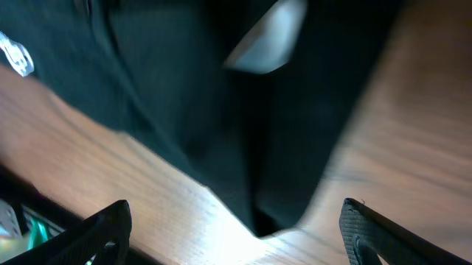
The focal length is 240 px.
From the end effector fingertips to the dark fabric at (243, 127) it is 0.07 m.
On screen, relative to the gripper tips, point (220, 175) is higher.
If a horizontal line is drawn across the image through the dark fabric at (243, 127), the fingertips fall below it.
